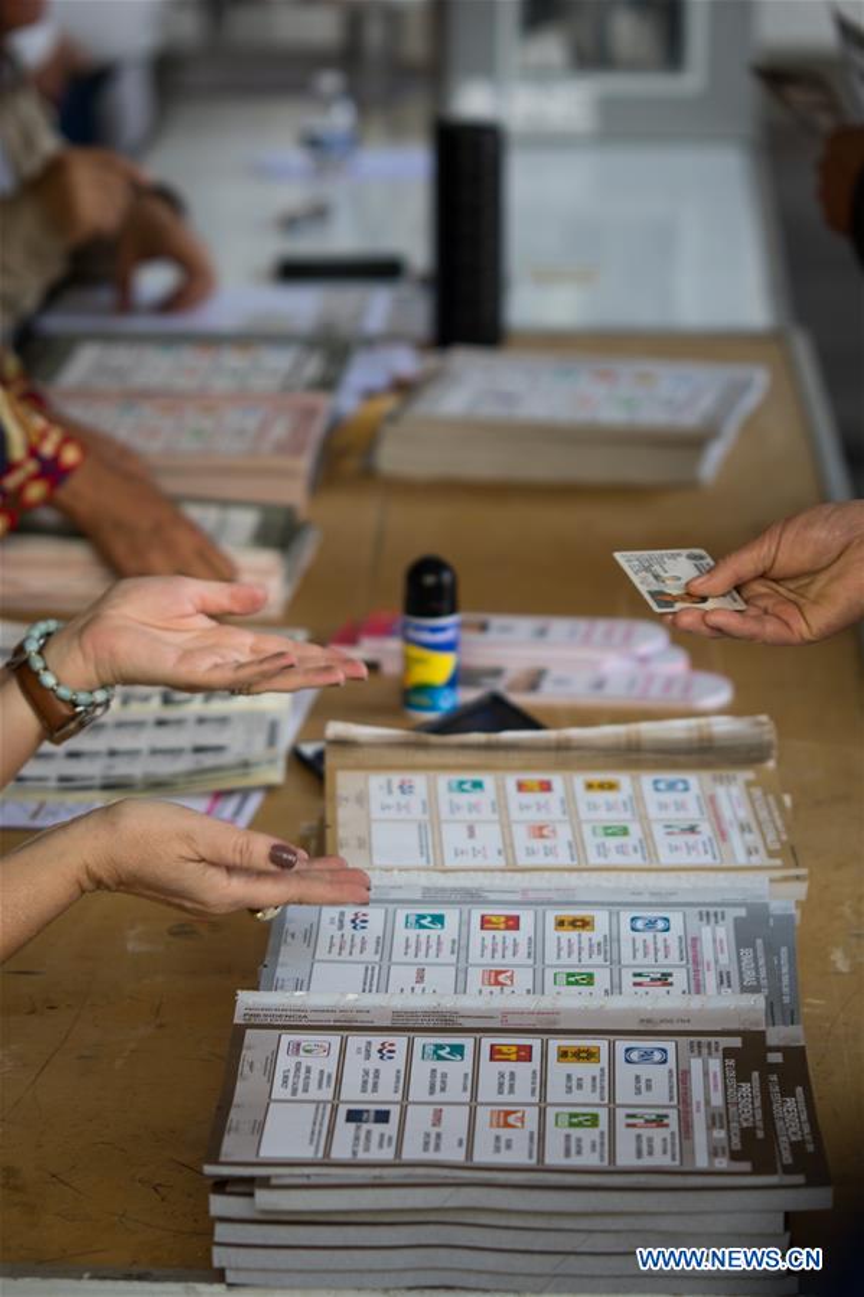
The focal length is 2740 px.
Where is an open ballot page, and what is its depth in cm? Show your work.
Pixel: (517, 1095)
Edge pixels: (227, 1082), (811, 1104)
Size in pixels = √((811 - 227)² + (1104 - 1082)²) = 584 px
Real size ≈ 28.6 cm
Distance from the camera = focal length · real size / size in pixels = 2740 · 28.6 / 584 = 134.2 cm
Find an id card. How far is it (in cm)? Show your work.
Pixel: (672, 579)
Edge pixels: (613, 557), (746, 605)
Size in pixels = √((746 - 613)² + (605 - 557)²) = 141 px
Real size ≈ 7.9 cm
Distance from the camera = focal length · real size / size in pixels = 2740 · 7.9 / 141 = 153.5 cm
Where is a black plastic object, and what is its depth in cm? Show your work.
Pixel: (469, 232)
Edge pixels: (469, 123), (469, 342)
Size in pixels = 342 - 123 = 219 px
Real size ≈ 18.8 cm
Distance from the camera = focal length · real size / size in pixels = 2740 · 18.8 / 219 = 235.2 cm
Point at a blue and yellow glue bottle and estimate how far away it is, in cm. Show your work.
Pixel: (430, 638)
Edge pixels: (427, 719), (430, 554)
Size in pixels = √((430 - 427)² + (719 - 554)²) = 165 px
Real size ≈ 10.3 cm
Distance from the camera = focal length · real size / size in pixels = 2740 · 10.3 / 165 = 171.0 cm
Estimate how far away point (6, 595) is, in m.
1.89
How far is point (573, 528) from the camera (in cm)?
204.0
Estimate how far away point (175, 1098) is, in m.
1.41
